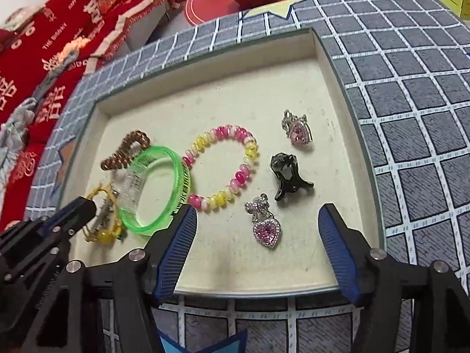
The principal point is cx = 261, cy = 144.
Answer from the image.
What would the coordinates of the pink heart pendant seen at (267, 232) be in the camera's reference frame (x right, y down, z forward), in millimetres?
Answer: [7, 51, 140]
